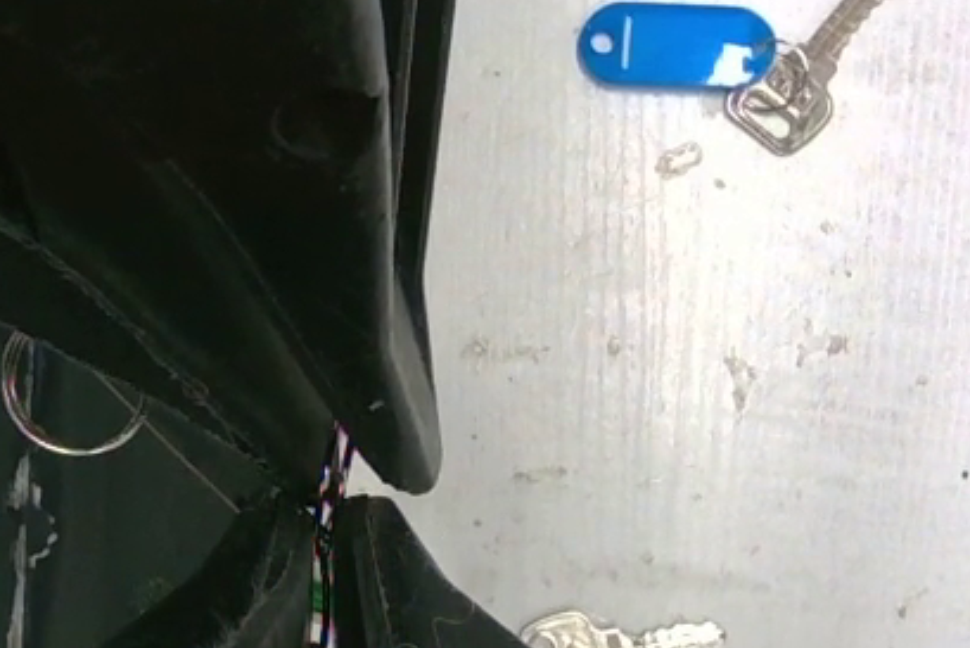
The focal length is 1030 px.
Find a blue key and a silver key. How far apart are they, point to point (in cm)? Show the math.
Blue key: pixel (653, 46), depth ≈ 26.6 cm
Silver key: pixel (779, 110), depth ≈ 26.5 cm
Offset across the image ≈ 3.6 cm
Depth offset = 26.6 - 26.5 = 0.1 cm
Distance = √(offset across the image² + depth offset²) = √(3.6² + 0.1²) = 3.6 cm
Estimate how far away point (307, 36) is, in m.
0.07
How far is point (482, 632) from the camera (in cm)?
9.1
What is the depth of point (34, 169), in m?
0.08
